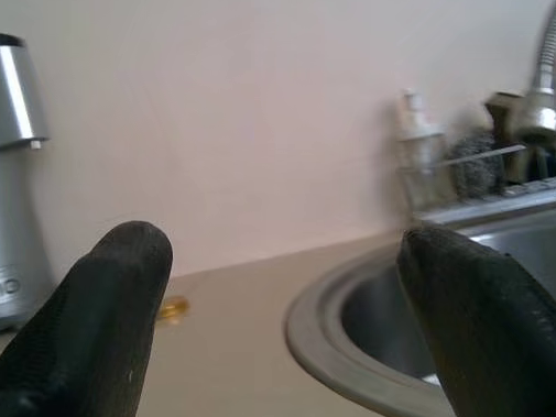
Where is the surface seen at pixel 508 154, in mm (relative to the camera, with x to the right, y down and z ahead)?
(277, -66, 553)

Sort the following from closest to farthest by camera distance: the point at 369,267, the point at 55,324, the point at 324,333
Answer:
the point at 55,324
the point at 324,333
the point at 369,267

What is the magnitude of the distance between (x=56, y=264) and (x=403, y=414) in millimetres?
652

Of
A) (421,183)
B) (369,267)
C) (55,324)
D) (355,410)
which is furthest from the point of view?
(421,183)

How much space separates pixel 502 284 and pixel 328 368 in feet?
0.807

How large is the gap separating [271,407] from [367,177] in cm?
42.7

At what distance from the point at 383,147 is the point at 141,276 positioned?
0.586 meters

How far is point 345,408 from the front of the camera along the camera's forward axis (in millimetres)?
253

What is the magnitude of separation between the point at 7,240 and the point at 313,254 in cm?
42.6

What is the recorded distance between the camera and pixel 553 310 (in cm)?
6.5

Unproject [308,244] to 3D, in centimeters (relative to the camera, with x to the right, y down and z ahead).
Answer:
(4.4, 5.3, 66.9)

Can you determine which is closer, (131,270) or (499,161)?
(131,270)

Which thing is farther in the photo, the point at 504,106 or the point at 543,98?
the point at 504,106

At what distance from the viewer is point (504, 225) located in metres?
0.543

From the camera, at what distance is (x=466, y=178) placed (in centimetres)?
57.4

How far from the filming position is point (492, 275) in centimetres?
7.3

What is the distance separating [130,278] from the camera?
7.5cm

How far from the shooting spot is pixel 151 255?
8.9cm

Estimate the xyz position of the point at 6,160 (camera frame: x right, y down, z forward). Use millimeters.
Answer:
(-397, -71, 632)

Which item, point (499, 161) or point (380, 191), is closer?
point (499, 161)

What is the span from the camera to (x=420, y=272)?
9.5 cm

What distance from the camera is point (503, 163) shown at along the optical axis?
0.557 metres

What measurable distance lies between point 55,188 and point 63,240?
0.280 feet
